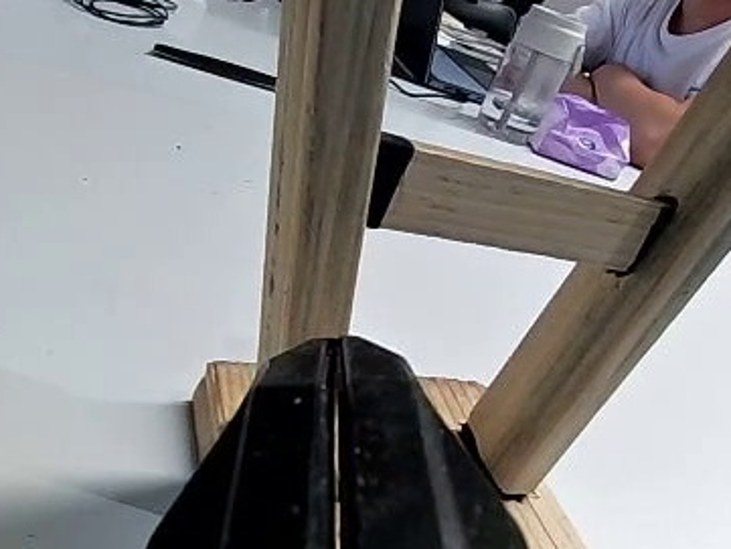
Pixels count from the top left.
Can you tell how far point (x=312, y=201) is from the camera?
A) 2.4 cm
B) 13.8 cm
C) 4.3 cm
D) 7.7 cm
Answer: B) 13.8 cm
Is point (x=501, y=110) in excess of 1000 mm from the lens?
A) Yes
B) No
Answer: B) No
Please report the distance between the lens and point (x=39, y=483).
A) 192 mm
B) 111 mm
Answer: A) 192 mm
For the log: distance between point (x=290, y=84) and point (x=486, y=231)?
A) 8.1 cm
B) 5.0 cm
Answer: A) 8.1 cm
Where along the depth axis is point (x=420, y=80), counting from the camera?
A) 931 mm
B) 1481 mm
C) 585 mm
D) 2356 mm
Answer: A) 931 mm
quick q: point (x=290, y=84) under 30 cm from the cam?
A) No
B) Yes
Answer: B) Yes
